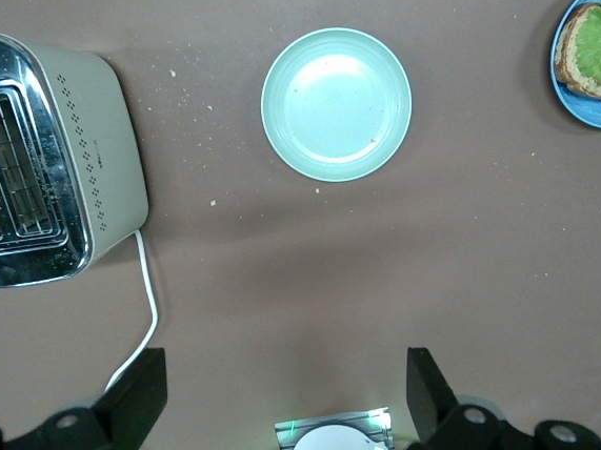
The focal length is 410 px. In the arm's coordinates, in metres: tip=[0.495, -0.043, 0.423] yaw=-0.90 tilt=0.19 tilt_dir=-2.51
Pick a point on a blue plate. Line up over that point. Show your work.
Blue plate: at (337, 91)
Where the gripper would land: (308, 165)
Error right in the image: about 0.041 m
Error up in the image: about 0.097 m
Image right, in the arm's axes = (cos(yaw), sin(yaw)) = (cos(-0.90), sin(-0.90)) = (0.622, -0.783)
Image up, in the arm's axes = (-sin(yaw), cos(yaw)) = (0.783, 0.622)
Move = error right * image right + error up * image up = 0.041 * (0.622, -0.783) + 0.097 * (0.783, 0.622) = (0.101, 0.028) m
New position = tip + move = (0.495, -0.043) + (0.101, 0.028) = (0.596, -0.015) m
Distance to move = sqrt(0.101^2 + 0.028^2) = 0.105 m
Lined up before moving (within 0.02 m)? 0.105 >= 0.02, so no
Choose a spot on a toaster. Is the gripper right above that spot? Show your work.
Toaster: at (54, 135)
Where the gripper would land: (308, 165)
Error right in the image: about -0.238 m
Error up in the image: about 0.067 m
Image right, in the arm's axes = (cos(yaw), sin(yaw)) = (cos(-0.90), sin(-0.90)) = (0.622, -0.783)
Image up, in the arm's axes = (-sin(yaw), cos(yaw)) = (0.783, 0.622)
Move = error right * image right + error up * image up = -0.238 * (0.622, -0.783) + 0.067 * (0.783, 0.622) = (-0.096, 0.228) m
New position = tip + move = (0.495, -0.043) + (-0.096, 0.228) = (0.399, 0.185) m
Distance to move = sqrt((-0.096)^2 + 0.228^2) = 0.247 m
Lined up (within 0.02 m)? 0.247 >= 0.02, so no
